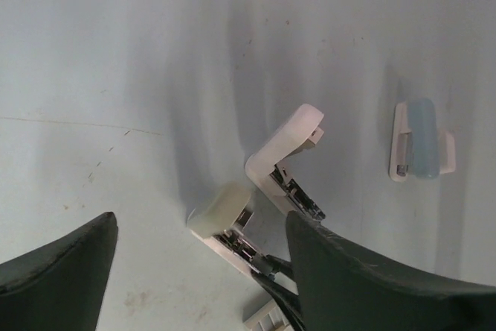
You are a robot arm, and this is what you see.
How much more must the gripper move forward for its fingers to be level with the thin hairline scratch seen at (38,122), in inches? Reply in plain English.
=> It's 4.0 in.
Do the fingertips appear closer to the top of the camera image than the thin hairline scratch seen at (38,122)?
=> No.
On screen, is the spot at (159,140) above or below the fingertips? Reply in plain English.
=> In the 2D image, the spot at (159,140) is above the fingertips.
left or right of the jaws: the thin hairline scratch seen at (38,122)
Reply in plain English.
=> Left, judging by the image.
